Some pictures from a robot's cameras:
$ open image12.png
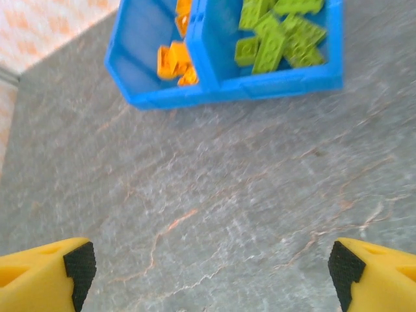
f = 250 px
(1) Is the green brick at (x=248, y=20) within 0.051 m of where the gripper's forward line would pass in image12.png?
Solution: No.
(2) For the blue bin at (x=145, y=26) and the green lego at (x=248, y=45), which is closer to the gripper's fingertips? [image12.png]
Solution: The green lego.
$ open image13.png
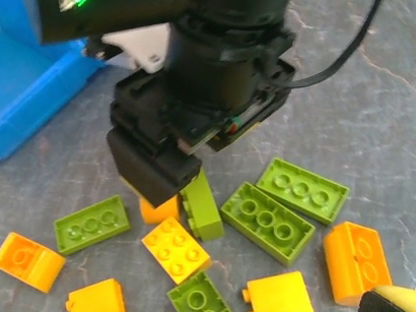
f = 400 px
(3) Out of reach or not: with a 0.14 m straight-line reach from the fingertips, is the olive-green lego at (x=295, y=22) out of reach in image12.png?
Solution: Yes.
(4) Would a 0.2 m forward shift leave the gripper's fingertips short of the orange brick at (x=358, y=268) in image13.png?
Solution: No.
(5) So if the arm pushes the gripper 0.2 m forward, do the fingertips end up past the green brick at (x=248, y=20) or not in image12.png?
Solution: No.
